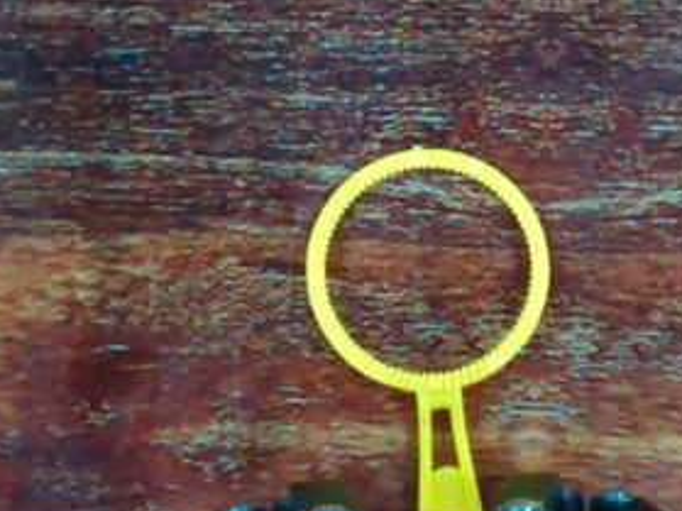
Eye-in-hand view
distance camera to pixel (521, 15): 27cm
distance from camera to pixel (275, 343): 28cm
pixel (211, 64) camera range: 27cm
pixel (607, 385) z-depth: 28cm
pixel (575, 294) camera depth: 27cm
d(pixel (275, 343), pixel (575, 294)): 8cm
